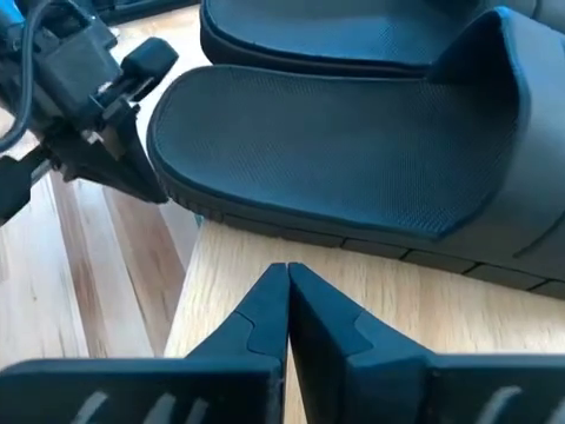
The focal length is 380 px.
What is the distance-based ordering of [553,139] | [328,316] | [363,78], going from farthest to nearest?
1. [363,78]
2. [553,139]
3. [328,316]

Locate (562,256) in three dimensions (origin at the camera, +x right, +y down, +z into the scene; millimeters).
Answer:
(98, 16, 141)

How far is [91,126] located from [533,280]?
0.262 m

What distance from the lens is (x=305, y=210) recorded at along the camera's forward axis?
151 mm

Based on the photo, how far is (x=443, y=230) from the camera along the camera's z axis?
0.145 meters

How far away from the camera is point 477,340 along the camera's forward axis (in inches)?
6.26

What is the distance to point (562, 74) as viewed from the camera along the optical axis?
0.134 meters

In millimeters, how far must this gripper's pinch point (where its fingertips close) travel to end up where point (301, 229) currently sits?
53

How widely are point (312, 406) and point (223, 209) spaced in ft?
0.322

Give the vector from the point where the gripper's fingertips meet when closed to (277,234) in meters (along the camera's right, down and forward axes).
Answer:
(-0.005, -0.009, 0.064)

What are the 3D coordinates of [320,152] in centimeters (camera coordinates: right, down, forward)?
(1.6, -2.5, 16.5)

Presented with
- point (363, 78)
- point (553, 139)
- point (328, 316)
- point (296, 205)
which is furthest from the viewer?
point (363, 78)

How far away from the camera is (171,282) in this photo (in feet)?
1.014

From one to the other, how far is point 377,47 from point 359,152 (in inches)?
2.93

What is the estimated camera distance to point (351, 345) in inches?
2.48

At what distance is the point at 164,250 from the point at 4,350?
0.139 meters

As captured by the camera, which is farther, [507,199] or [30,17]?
[30,17]

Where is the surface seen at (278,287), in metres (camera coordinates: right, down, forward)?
(-0.001, 0.017, 0.086)

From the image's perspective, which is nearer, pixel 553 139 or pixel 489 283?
pixel 553 139

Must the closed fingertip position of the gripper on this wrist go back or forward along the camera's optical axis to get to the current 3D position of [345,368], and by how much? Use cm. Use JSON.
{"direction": "back", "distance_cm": 5.1}

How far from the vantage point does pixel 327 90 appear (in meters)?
0.187

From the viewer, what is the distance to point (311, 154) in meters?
0.164

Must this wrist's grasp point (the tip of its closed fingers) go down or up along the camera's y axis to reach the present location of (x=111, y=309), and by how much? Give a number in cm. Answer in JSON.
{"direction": "down", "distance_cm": 5.8}

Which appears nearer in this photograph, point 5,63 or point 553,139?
point 553,139

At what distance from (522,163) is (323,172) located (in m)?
0.068

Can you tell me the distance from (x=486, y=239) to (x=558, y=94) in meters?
0.051

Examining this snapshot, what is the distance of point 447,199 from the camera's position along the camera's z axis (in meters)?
0.153
